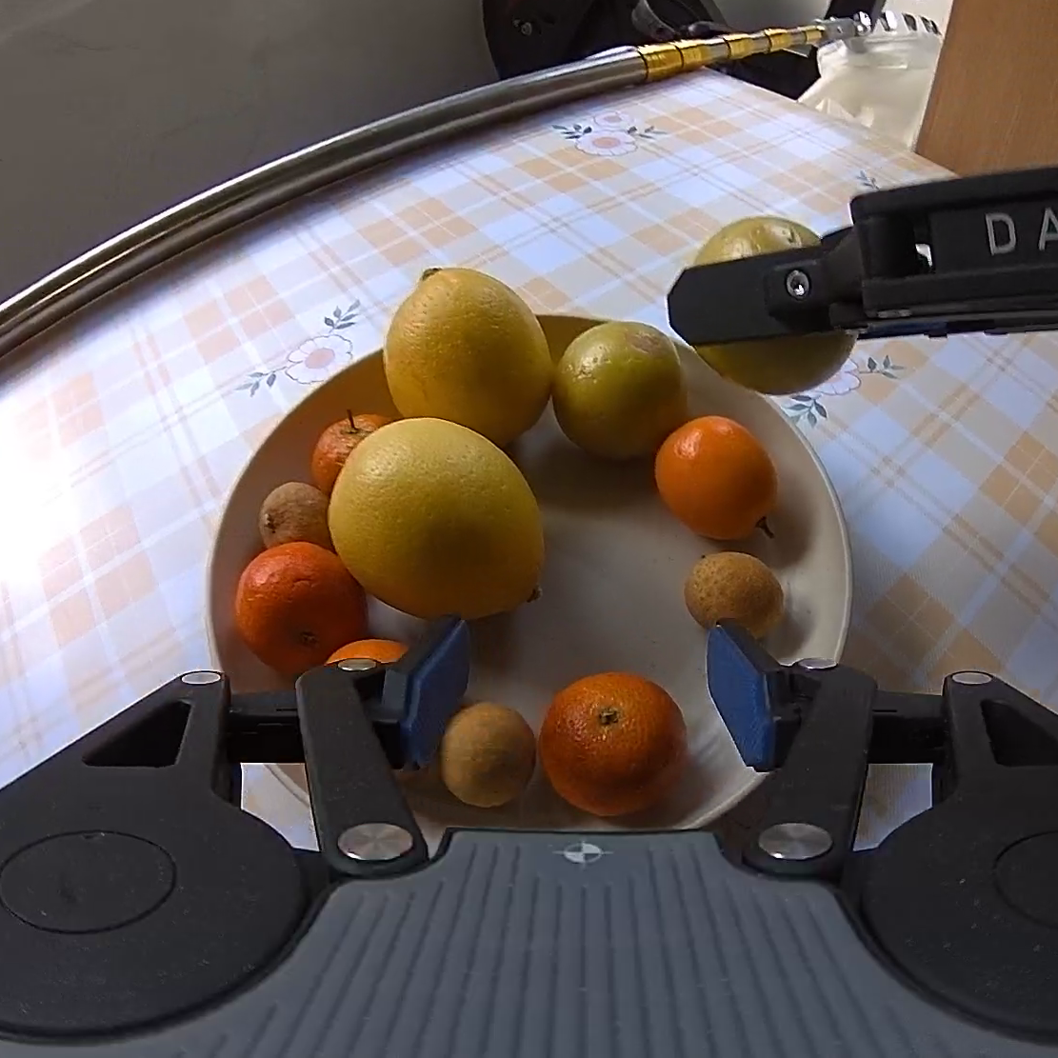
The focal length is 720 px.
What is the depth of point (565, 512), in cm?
23.8
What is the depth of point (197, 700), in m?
0.083
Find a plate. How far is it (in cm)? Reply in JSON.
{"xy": [817, 582], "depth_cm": 20.0}
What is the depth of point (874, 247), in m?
0.104
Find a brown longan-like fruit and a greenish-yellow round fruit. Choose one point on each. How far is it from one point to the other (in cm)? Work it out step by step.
Brown longan-like fruit: at (489, 752), depth ≈ 15.8 cm
Greenish-yellow round fruit: at (618, 389), depth ≈ 22.3 cm
Gap in the image plane ≈ 9.7 cm
Depth gap = 22.3 − 15.8 = 6.5 cm
Distance = √(gap in the image plane² + depth gap²) = √(9.7² + 6.5²) = 11.7 cm
